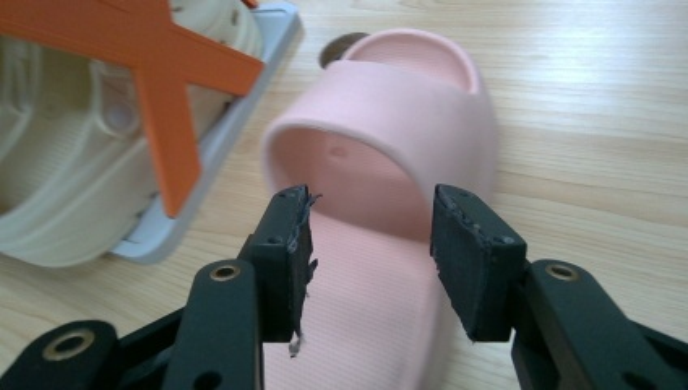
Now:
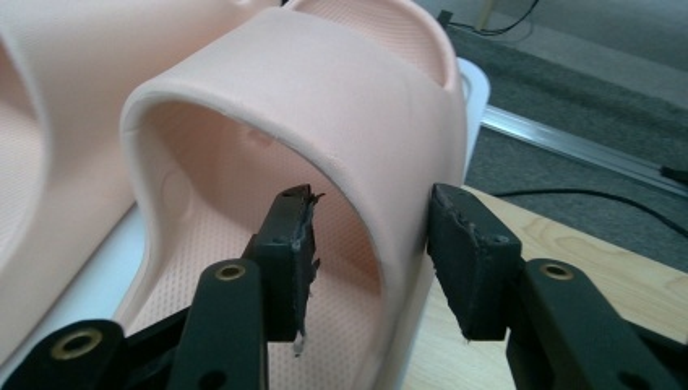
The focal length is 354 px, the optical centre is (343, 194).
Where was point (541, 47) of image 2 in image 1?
out of view
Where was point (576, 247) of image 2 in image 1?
out of view
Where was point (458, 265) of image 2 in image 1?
on the gripper
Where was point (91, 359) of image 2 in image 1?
on the gripper
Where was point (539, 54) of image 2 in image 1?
out of view
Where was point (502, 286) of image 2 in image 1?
on the gripper
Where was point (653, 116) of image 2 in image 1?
out of view
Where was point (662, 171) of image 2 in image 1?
out of view
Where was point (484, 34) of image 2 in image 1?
out of view
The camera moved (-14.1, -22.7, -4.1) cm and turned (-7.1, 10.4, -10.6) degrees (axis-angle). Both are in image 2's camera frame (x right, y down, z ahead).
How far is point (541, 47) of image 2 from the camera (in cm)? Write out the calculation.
Match in image 1: out of view, so can't triangulate
Estimated depth ≈ 133.4 cm
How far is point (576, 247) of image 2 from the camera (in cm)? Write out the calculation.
Match in image 1: out of view, so can't triangulate
Estimated depth ≈ 32.1 cm
